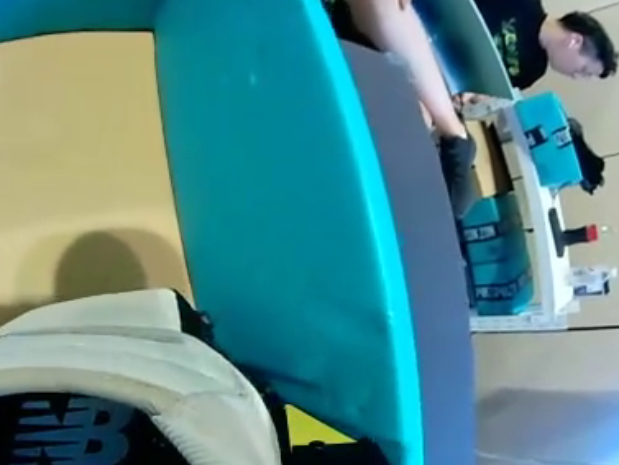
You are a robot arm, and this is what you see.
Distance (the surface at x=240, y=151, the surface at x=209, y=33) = 2.5in
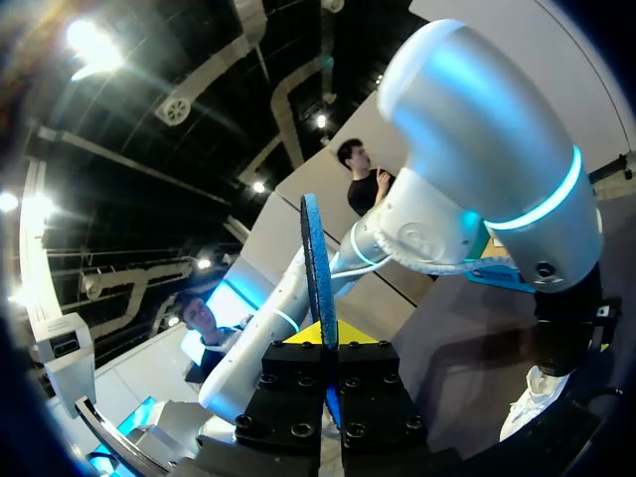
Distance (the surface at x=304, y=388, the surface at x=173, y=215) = 203.5in
